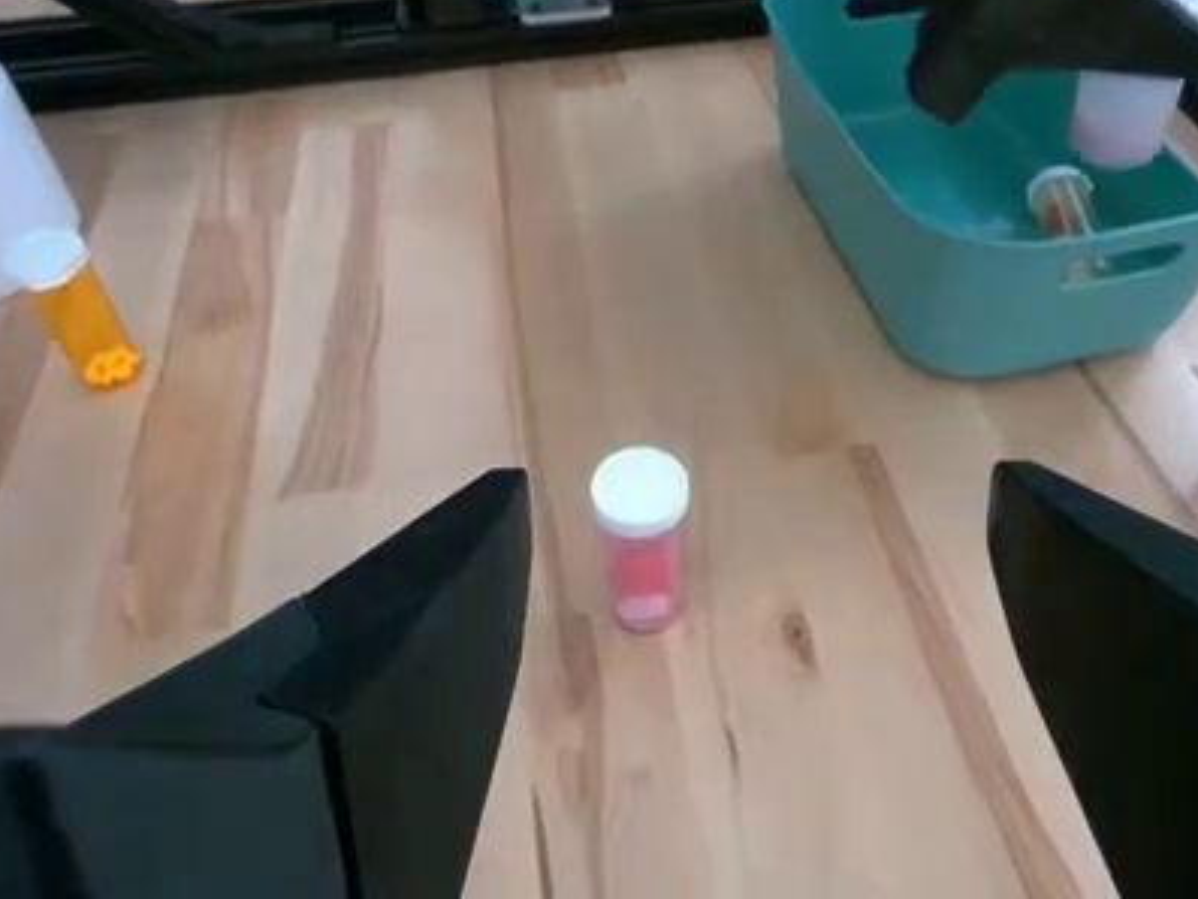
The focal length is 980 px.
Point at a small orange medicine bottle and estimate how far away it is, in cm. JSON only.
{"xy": [46, 260], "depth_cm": 33.1}
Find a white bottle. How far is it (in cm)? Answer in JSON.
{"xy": [1127, 104], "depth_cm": 34.2}
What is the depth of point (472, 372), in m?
0.372
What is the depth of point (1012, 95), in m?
0.463
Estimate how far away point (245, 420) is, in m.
0.356
